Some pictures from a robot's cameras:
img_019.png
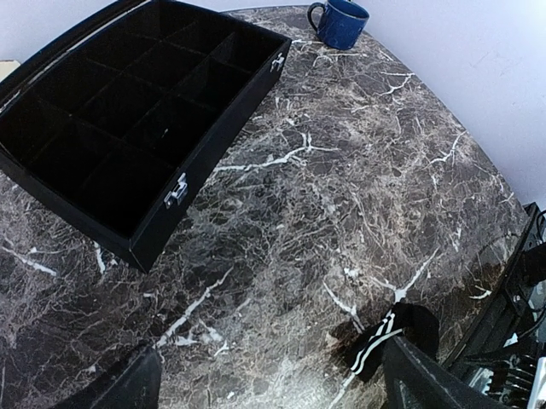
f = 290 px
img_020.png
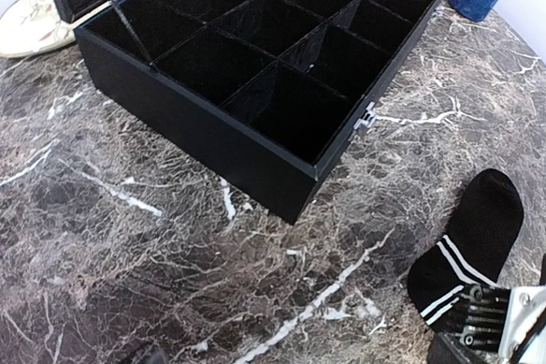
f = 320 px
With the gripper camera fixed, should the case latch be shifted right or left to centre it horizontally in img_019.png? right
